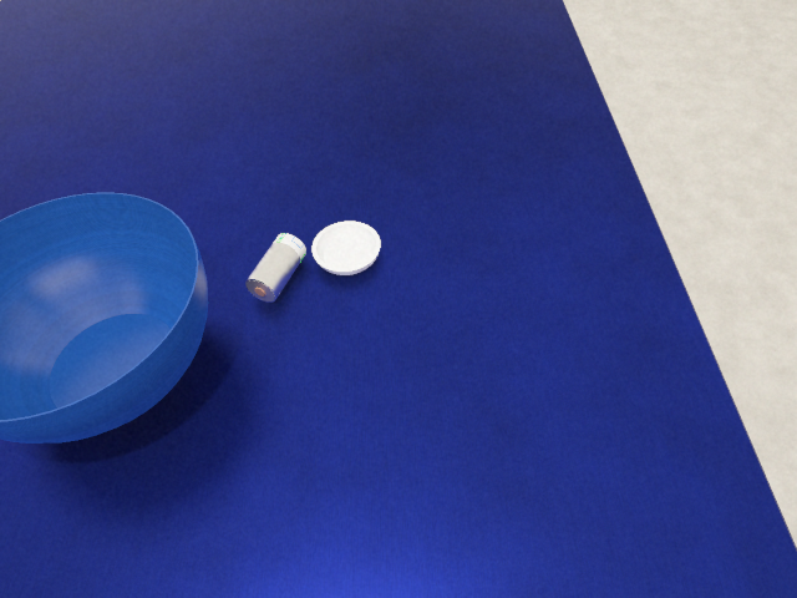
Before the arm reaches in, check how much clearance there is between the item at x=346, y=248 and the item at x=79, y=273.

About 4in.

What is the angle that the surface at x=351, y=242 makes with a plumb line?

About 88°.

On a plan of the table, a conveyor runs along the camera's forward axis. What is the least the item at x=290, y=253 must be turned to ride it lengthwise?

About 26°.

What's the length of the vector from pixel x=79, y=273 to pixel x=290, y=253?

About 6in.

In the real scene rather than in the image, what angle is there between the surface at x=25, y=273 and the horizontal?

About 67°.

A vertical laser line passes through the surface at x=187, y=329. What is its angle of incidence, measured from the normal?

About 85°.

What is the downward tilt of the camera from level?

About 52°.

